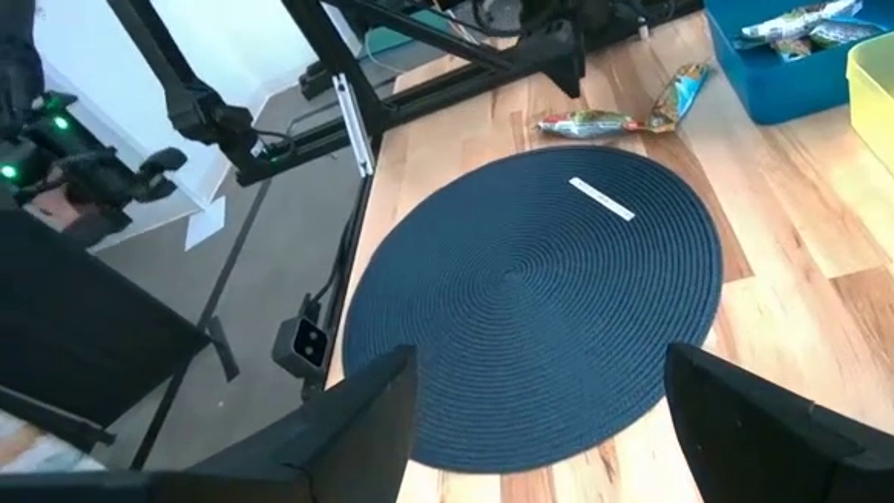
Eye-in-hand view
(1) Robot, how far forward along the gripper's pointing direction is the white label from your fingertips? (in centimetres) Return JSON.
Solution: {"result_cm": 37.9}
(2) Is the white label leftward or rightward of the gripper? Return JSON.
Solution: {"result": "right"}
